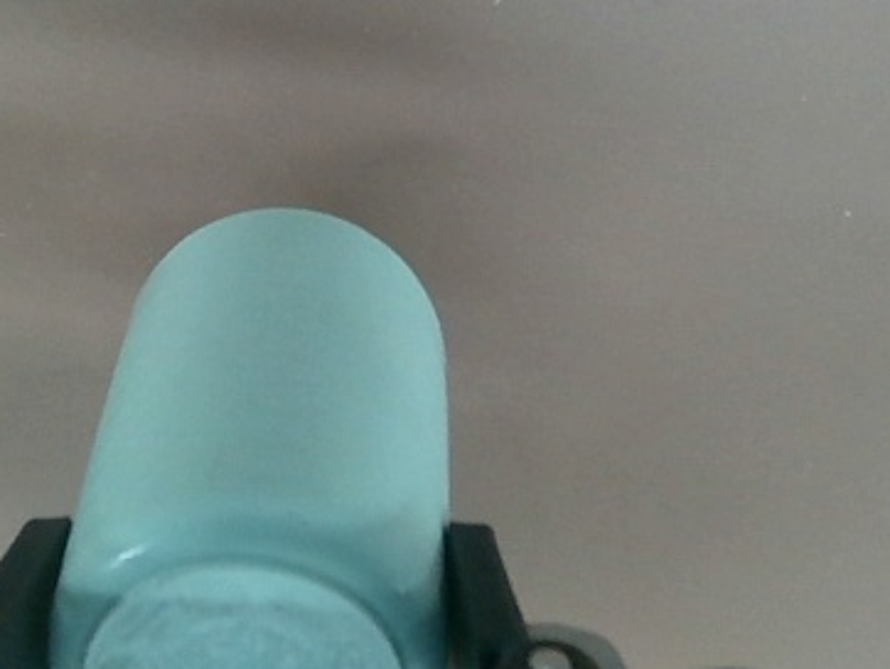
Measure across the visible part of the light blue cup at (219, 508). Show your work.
True span ≈ 5.5 cm
Edge pixels: (79, 506), (445, 512)
Span in the image = √((445 − 79)² + (512 − 506)²) = 366 px
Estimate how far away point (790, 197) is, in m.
0.362
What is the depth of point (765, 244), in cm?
36.9
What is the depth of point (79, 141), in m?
0.370
